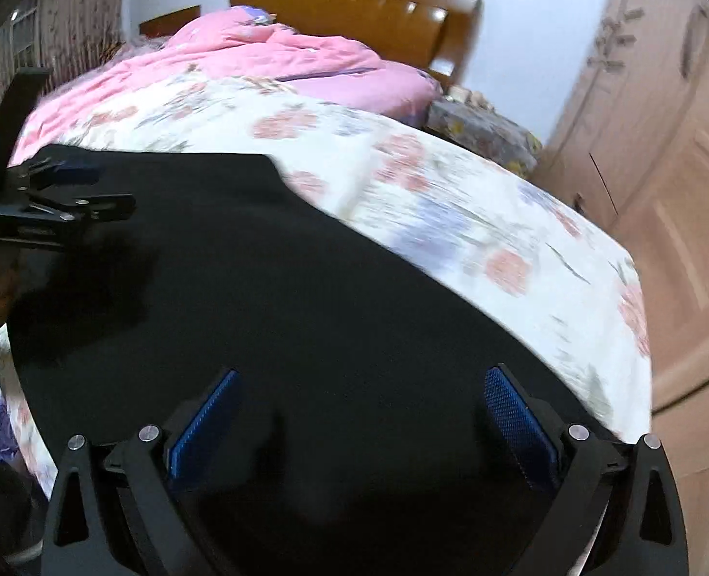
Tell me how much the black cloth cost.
I can't tell the price of the black cloth from a photo.
What's the distance from my viewpoint to the floral bedsheet at (411, 180), in metres?
About 0.297 meters from the camera.
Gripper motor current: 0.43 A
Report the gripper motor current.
The gripper motor current is 0.43 A.
Estimate depth: the spot at pixel (501, 310). (Unit: metres)
It's about 0.211 meters away.
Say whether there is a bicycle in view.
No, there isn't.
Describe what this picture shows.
A black cloth lies on a bed with a floral sheet and pink bedding, in a room with wooden furniture, with gripper fingers visible at the bottom and another gripper at the left.
How far from the point at (275, 277) is the floral bedsheet at (411, 180), in metres?
I'd say 0.191 meters.
